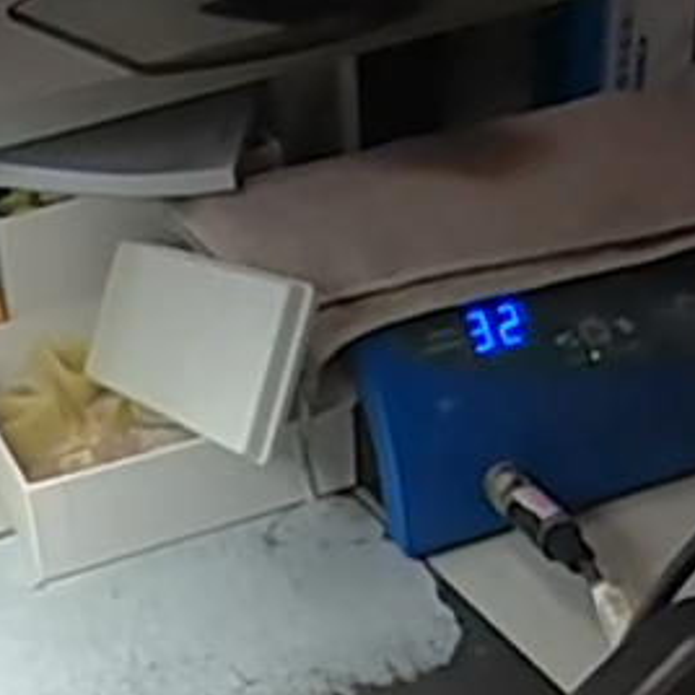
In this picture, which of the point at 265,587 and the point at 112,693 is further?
the point at 265,587

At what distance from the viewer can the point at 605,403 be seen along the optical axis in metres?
0.54

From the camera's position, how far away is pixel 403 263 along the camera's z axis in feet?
1.75

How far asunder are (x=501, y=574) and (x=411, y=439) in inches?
2.26

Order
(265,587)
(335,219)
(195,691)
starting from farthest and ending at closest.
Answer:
(335,219)
(265,587)
(195,691)

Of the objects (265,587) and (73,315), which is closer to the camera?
(265,587)

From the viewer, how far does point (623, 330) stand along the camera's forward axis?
0.55 m

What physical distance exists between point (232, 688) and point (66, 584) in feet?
0.27

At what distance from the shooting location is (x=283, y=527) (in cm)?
53.8

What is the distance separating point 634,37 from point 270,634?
398 millimetres

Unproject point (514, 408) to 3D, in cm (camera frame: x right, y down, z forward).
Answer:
(5.8, 2.2, 52.7)

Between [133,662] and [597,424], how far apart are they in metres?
0.19

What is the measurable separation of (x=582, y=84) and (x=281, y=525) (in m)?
0.33

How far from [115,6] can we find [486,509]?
0.27 meters

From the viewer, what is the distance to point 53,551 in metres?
0.51

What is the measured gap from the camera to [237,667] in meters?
0.47

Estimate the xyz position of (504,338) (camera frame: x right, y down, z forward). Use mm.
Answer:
(55, -3, 528)

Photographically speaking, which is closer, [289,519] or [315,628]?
[315,628]

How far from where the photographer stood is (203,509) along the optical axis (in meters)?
0.52

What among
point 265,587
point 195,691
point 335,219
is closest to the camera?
point 195,691

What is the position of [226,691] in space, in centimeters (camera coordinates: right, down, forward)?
(-3.8, 10.9, 46.4)

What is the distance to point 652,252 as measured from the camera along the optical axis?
552 millimetres

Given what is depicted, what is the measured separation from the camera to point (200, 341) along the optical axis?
1.663ft
